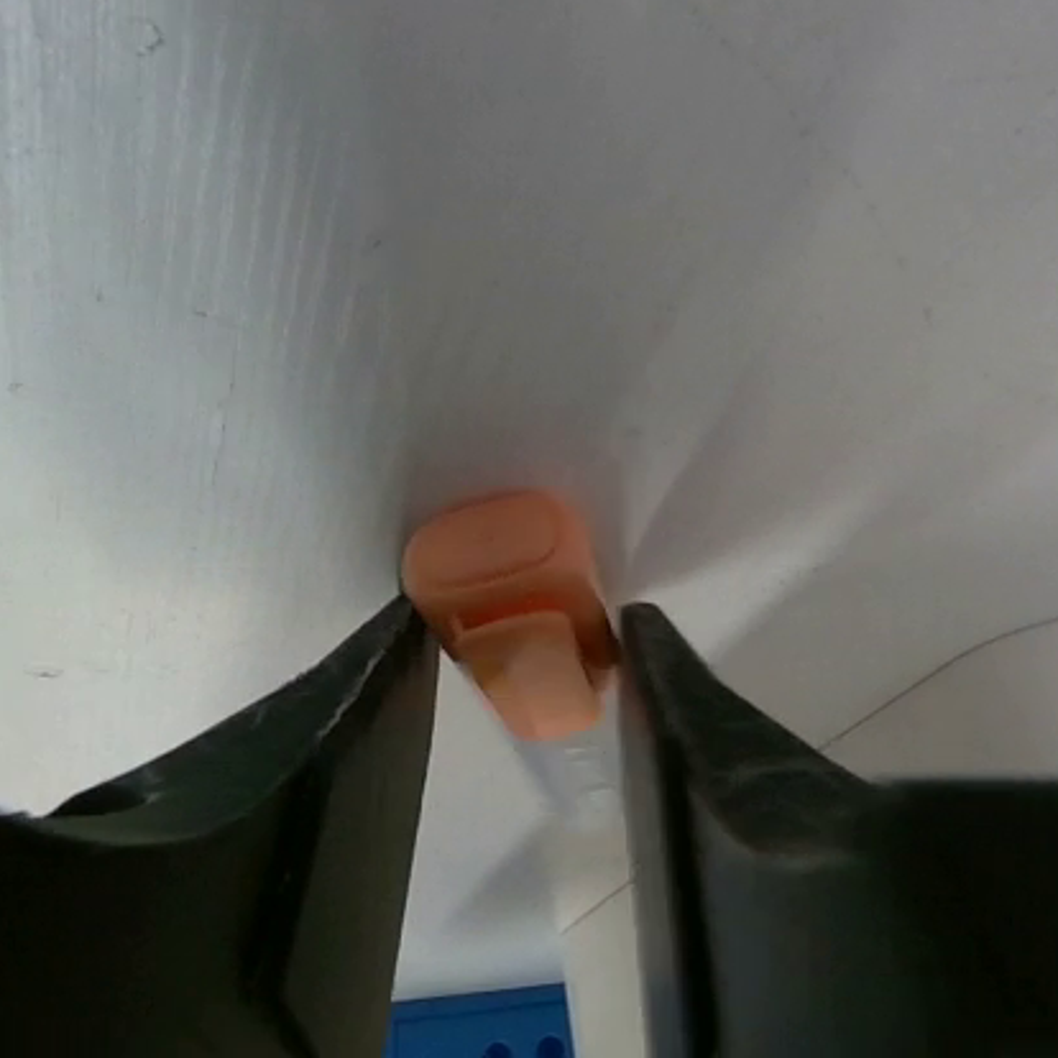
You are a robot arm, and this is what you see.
How much is the width of the orange-capped marker @ (499, 571)? Measure in cm.
Answer:
around 2.1 cm
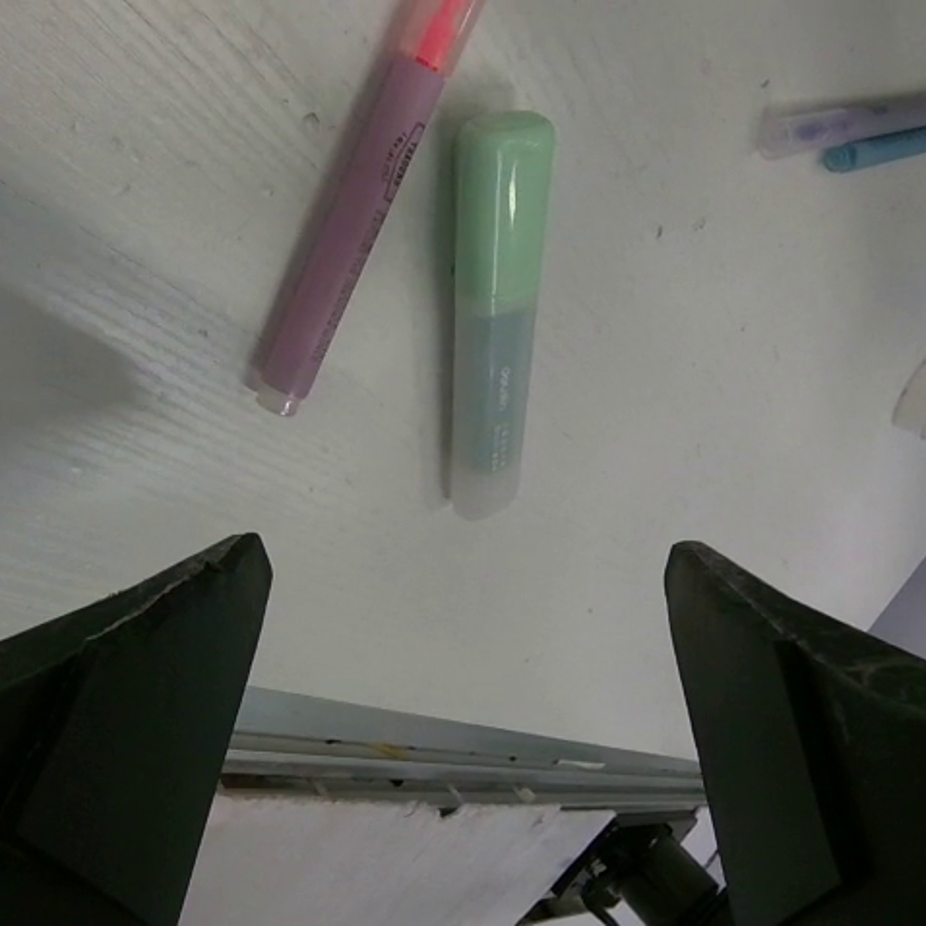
How much is the width of the green highlighter @ (508, 150)? Measure in cm.
Answer:
around 2.2 cm
